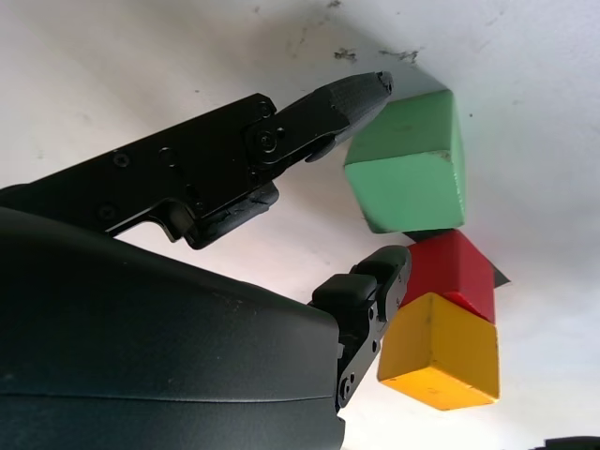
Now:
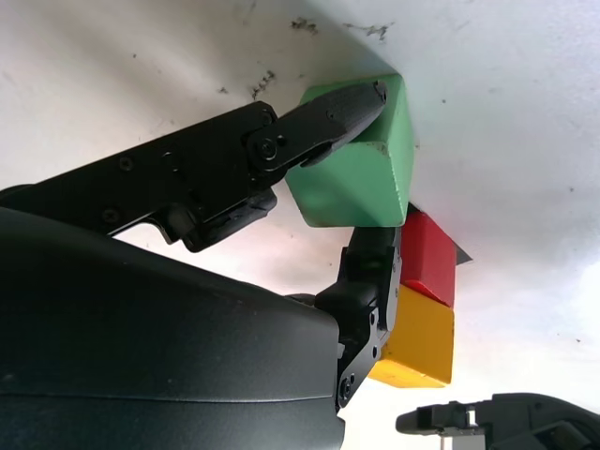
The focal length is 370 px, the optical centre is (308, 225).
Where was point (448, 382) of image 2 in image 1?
[496, 396]
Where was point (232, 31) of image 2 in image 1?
[284, 64]
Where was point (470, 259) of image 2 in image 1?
[508, 280]
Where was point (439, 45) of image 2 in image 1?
[464, 64]
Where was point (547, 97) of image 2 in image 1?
[568, 106]
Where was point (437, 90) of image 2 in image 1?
[464, 106]
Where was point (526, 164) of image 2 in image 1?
[554, 174]
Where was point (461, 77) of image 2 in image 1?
[486, 92]
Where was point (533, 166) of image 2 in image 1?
[562, 175]
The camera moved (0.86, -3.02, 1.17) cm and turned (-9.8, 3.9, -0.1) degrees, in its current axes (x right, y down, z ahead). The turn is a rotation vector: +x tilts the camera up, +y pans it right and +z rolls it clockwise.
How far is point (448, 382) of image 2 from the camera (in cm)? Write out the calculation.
In image 1: (496, 396)
Lens distortion: small
With the camera's turn undone = (496, 396) rotated by (9.8, -3.9, 0.1) degrees = (455, 321)
Shift in y = 321 − 382 = -61 px
Pixels from centre = 321 − 225 = 96 px
Depth = (focal length × move down − pixels from centre × move ahead) / shift = (370 × (-3.02) − 96 × 1.17) / (-61) = (-1117.4 − 112.32) / (-61) = -1229.72 / (-61) = 20.2 cm
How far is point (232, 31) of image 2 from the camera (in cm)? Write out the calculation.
In image 1: (284, 64)
Lens distortion: small
With the camera's turn undone = (284, 64) rotated by (9.8, -3.9, 0.1) degrees = (255, -20)
Shift in y = -20 − 31 = -51 px
Pixels from centre = -20 − 225 = -245 px
Depth = (focal length × move down − pixels from centre × move ahead) / shift = (370 × (-3.02) − (-245) × 1.17) / (-51) = (-1117.4 − (-286.65)) / (-51) = -830.75 / (-51) = 16.3 cm
